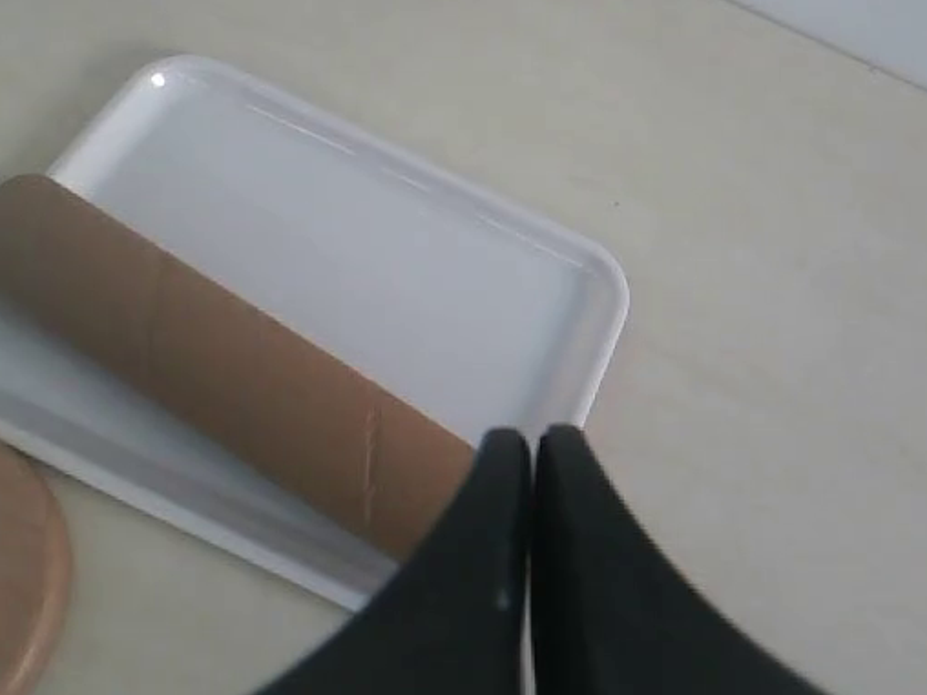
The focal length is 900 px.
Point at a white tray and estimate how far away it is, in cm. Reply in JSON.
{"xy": [479, 309], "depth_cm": 43.2}
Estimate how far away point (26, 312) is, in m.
0.359
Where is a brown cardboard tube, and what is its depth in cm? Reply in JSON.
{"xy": [292, 409], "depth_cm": 33.7}
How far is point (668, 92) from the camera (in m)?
0.526
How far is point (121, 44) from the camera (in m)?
0.464
